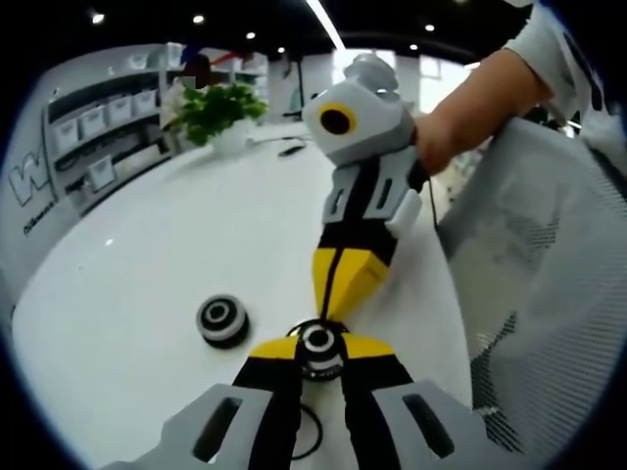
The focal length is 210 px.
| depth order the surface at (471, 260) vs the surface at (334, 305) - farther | the surface at (471, 260) |
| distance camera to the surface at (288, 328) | 15.1 cm |
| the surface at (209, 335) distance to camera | 12.5 cm |
